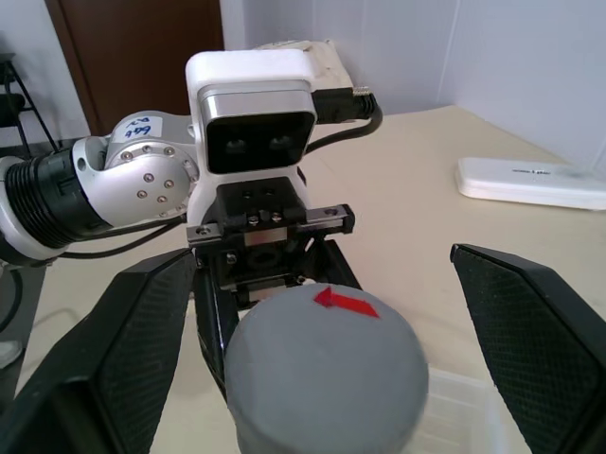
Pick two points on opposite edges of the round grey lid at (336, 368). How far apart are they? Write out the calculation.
Actual span ≈ 4.7 cm
Opposite edges: (225, 368), (427, 368)
Span in the image = 427 − 225 = 202 px
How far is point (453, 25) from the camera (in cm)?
80.5
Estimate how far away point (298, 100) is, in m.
0.136
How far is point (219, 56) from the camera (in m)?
0.136
